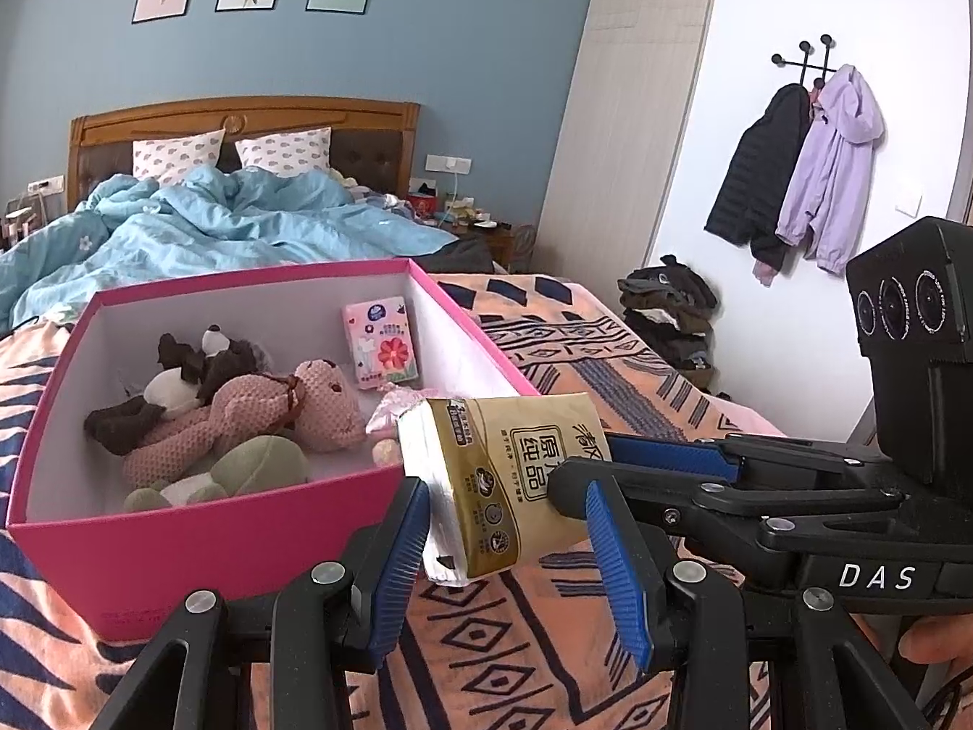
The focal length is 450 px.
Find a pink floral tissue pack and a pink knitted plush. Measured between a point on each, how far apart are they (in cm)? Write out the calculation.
Pink floral tissue pack: at (377, 330), depth: about 37.6 cm
Pink knitted plush: at (309, 401), depth: about 28.7 cm
Offset across the image: about 6.2 cm
Depth offset = 37.6 - 28.7 = 8.9 cm
Straight-line distance = sqrt(offset across the image^2 + depth offset^2) = sqrt(6.2^2 + 8.9^2) = 10.8 cm
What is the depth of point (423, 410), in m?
0.125
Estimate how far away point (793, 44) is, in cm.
108.3
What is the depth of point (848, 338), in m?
1.184
